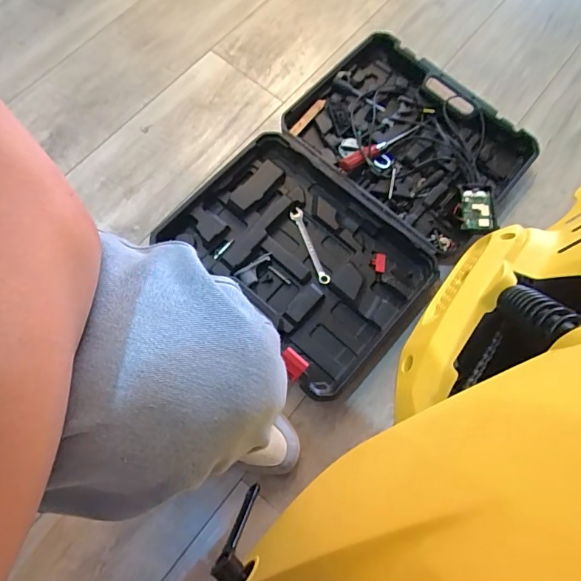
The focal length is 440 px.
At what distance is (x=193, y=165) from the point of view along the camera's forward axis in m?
0.865

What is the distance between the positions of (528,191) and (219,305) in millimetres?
846

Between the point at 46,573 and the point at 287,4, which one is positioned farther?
the point at 287,4

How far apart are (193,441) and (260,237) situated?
61.7 centimetres

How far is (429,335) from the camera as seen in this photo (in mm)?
515

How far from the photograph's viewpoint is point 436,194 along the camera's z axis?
84.6 centimetres

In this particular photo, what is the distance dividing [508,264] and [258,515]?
0.512 meters

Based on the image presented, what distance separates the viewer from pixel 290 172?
2.807 feet

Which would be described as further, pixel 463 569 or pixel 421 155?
pixel 421 155

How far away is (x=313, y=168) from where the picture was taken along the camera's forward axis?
83.3cm

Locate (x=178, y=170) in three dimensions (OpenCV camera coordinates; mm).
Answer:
(-216, -232, 856)

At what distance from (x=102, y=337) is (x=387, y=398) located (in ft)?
1.980

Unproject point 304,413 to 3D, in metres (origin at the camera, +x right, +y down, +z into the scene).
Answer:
(0.023, 0.204, 0.734)

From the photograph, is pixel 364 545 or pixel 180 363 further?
pixel 364 545

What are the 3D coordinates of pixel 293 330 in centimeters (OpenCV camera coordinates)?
(0.6, 6.8, 75.0)

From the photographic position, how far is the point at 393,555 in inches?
10.92

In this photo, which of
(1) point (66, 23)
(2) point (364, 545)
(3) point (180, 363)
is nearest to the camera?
(3) point (180, 363)

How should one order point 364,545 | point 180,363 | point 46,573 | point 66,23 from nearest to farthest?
point 180,363
point 364,545
point 46,573
point 66,23

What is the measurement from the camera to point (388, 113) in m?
0.897

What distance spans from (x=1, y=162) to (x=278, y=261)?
63.2 cm

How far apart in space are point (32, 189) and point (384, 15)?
3.554 feet

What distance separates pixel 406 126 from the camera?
34.97 inches

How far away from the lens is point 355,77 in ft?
3.053
